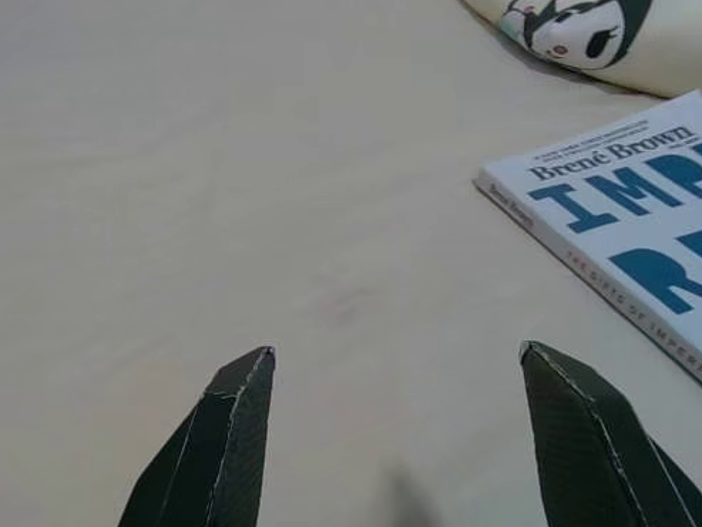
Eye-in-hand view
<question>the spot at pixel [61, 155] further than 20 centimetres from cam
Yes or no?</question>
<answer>Yes.</answer>
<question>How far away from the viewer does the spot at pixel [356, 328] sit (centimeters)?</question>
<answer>21.0</answer>
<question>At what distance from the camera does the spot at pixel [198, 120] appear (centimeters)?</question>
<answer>33.3</answer>
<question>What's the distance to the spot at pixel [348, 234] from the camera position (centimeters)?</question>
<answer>25.8</answer>
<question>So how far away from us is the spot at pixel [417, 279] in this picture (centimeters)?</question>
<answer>23.7</answer>
